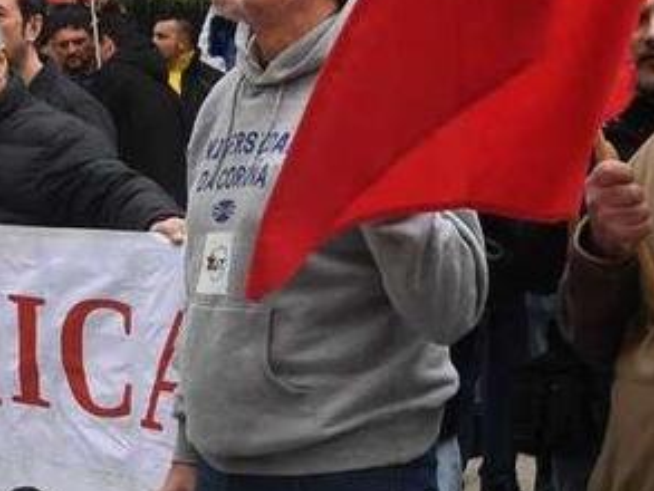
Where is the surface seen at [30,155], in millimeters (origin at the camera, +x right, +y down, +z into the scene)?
(-727, -222, 4110)

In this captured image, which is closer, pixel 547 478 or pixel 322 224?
pixel 322 224

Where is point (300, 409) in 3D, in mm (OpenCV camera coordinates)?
(-42, 251, 2620)

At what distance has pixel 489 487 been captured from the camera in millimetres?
6365

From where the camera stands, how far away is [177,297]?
11.3 feet

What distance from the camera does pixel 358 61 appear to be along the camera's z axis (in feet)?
7.04

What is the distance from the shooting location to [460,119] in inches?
83.0

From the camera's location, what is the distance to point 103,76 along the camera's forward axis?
7.49m

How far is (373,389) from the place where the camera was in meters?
2.65

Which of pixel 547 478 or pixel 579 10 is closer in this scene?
pixel 579 10

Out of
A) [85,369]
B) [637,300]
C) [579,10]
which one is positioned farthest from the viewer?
[85,369]

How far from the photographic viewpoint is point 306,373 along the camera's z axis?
2.62 metres

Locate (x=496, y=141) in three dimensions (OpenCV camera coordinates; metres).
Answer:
(0.20, -0.13, 2.10)

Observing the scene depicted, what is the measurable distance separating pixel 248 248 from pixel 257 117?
0.24 m

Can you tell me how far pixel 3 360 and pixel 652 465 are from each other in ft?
5.91

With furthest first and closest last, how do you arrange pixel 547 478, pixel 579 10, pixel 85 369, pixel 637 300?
pixel 547 478
pixel 85 369
pixel 637 300
pixel 579 10

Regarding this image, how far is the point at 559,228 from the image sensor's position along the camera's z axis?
348 centimetres

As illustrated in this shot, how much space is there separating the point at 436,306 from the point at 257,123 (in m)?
0.46

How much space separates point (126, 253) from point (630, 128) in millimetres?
1097

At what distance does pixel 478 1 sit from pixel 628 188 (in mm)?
459

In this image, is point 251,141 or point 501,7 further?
point 251,141

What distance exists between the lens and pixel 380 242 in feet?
8.19

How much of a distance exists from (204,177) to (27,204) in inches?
53.4
